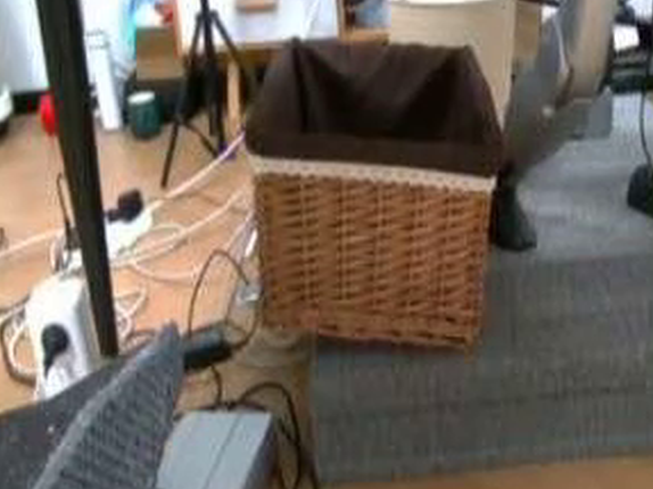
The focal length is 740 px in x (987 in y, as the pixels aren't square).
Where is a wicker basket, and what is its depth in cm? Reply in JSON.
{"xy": [374, 251], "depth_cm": 92.8}
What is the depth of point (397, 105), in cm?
124.4
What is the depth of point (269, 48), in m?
2.20
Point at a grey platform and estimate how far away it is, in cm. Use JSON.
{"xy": [638, 337], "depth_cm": 98.4}
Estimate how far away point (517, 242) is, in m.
1.21
